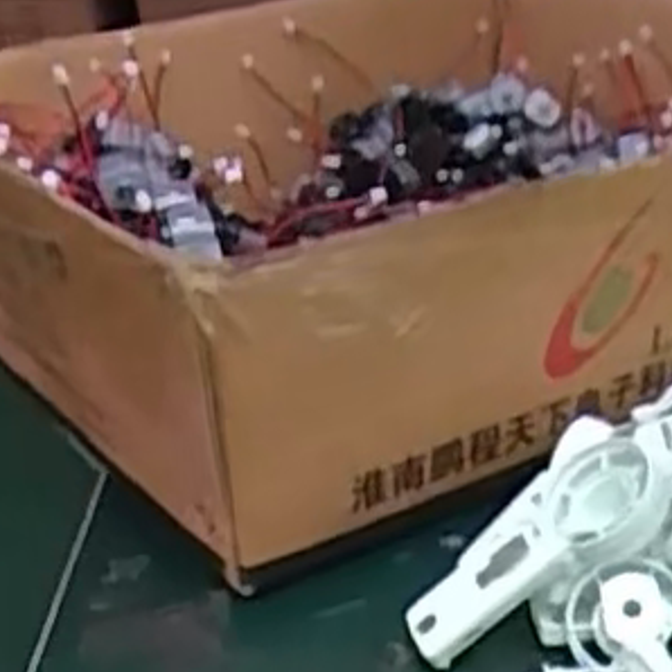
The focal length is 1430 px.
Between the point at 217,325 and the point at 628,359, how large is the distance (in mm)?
186

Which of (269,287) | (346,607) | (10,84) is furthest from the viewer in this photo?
(10,84)

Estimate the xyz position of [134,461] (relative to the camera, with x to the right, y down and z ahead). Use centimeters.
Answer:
(-7.3, 4.6, 52.2)

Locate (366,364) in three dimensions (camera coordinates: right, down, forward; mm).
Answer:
(10, 9, 475)

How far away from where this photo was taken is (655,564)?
44.2 centimetres

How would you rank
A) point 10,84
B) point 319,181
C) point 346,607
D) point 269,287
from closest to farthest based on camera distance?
point 269,287 < point 346,607 < point 10,84 < point 319,181

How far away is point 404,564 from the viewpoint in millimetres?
510

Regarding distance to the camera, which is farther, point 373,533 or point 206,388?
point 373,533

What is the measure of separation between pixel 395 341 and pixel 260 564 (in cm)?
9.0

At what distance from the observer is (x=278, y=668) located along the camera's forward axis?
1.514ft

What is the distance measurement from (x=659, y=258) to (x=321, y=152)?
0.279 m

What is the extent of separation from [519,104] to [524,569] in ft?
1.276

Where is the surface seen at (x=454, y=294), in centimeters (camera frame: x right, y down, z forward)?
(4.1, -1.4, 48.9)

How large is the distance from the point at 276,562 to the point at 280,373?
74 mm

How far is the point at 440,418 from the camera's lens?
1.661 ft

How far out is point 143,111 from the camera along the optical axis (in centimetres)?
70.7

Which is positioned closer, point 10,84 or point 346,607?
point 346,607

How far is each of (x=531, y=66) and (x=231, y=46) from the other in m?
0.169

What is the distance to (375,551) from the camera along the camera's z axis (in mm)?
514

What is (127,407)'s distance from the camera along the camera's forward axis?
1.688 feet

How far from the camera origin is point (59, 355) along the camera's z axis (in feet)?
1.852

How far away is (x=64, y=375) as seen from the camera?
0.565 meters
